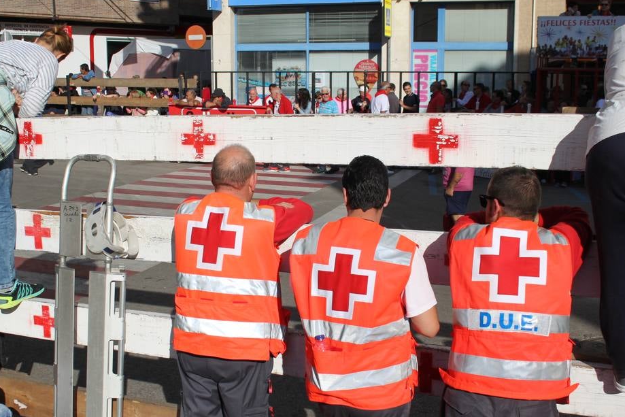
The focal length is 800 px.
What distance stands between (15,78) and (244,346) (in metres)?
1.80

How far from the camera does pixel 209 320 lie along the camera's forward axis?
3.24 metres

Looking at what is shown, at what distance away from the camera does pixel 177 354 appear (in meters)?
3.35

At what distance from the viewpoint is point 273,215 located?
10.7ft

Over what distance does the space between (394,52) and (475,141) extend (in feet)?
65.3

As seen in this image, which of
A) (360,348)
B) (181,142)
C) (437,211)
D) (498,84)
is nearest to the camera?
(360,348)

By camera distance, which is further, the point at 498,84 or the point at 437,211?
the point at 498,84

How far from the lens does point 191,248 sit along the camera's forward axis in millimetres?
3292

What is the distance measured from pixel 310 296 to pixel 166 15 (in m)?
35.5

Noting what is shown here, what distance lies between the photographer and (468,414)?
2925mm

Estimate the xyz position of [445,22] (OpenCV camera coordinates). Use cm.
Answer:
(368, -516, 2248)

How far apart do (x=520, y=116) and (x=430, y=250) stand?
651 millimetres

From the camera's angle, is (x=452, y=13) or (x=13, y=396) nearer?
(x=13, y=396)

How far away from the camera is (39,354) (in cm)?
619

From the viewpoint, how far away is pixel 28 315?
398 cm

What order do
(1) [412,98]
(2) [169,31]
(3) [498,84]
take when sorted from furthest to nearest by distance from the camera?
1. (2) [169,31]
2. (3) [498,84]
3. (1) [412,98]

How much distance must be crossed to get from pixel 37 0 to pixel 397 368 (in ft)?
114

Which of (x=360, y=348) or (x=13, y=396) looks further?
(x=13, y=396)

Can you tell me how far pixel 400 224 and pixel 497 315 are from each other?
8630 millimetres

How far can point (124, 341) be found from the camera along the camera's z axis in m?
3.47

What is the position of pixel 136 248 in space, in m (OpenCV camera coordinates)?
(-0.79, 0.18, 3.52)

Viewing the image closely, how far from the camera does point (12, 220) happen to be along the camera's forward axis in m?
3.95

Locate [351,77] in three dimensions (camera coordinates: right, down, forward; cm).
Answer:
(114, -380, 2327)
